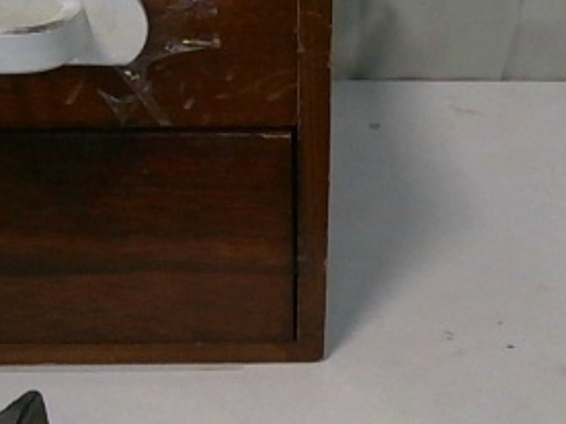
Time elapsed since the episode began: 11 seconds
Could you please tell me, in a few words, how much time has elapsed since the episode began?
11 seconds
Find the depth of the cabinet at (52, 222). (Unit: cm)
33.0 centimeters.
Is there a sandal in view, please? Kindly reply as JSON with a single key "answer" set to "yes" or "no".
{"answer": "no"}
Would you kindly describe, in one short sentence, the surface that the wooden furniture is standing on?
It stands on a flat, whitish surface with a few small marks.
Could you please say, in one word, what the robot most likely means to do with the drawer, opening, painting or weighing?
Opening
